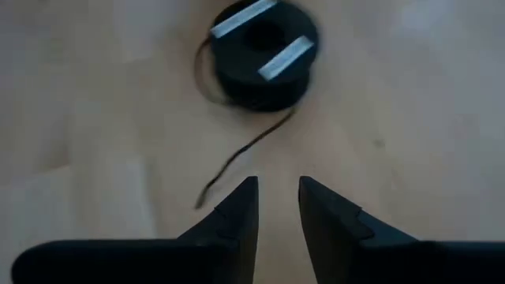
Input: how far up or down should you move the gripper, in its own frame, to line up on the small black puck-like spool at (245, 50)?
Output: Up: 0.054 m.
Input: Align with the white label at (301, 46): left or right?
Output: Right.
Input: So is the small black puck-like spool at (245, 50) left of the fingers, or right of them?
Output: Left.
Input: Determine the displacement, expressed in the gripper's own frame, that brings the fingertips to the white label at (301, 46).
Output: Right: 0.016 m, up: 0.056 m, forward: 0.064 m.
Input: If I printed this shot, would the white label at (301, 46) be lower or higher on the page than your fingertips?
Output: Higher.
